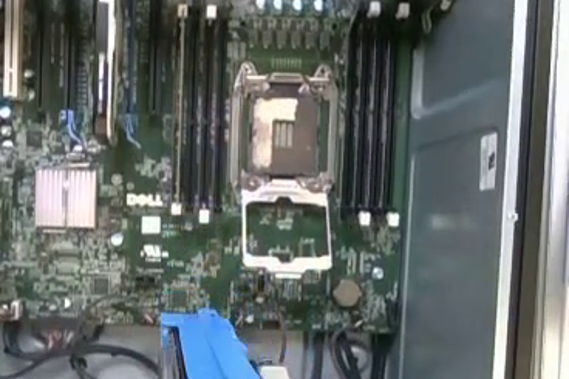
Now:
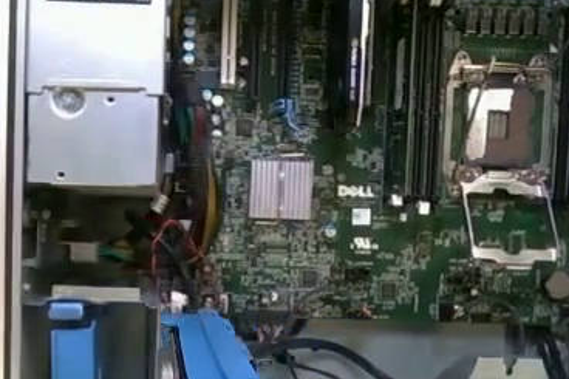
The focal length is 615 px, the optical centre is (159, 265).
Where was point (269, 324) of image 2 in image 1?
[60, 330]
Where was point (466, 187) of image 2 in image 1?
[247, 196]
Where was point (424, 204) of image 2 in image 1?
[204, 213]
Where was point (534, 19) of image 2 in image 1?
[317, 30]
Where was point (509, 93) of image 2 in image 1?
[293, 103]
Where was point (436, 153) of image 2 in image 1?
[223, 162]
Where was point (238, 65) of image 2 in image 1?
[23, 77]
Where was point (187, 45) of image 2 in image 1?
out of view
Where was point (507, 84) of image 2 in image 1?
[292, 94]
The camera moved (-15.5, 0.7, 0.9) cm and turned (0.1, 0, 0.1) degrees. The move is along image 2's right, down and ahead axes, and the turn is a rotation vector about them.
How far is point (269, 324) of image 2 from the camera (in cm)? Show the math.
Match in image 1: (60, 330)
Lens distortion: small
With the camera's turn undone = (60, 330) rotated by (-0.1, 0, -0.1) degrees = (60, 331)
Shift in x = 60 − 269 = -209 px
Pixels from centre = 60 − 159 = -99 px
Depth = (focal length × move right − pixels from centre × move ahead) ÷ shift = (615 × (-15.5) − (-99) × 0.9) ÷ (-209) = (-9532.5 − (-89.1)) ÷ (-209) = -9443.4 ÷ (-209) = 45.2 cm
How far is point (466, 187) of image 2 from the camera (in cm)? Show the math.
Match in image 1: (247, 196)
Lens distortion: small
With the camera's turn undone = (247, 196) rotated by (-0.1, 0, -0.1) degrees = (247, 197)
Shift in x = 247 − 466 = -219 px
Pixels from centre = 247 − 159 = 88 px
Depth = (focal length × move right − pixels from centre × move ahead) ÷ shift = (615 × (-15.5) − 88 × 0.9) ÷ (-219) = (-9532.5 − 79.2) ÷ (-219) = -9611.7 ÷ (-219) = 43.9 cm
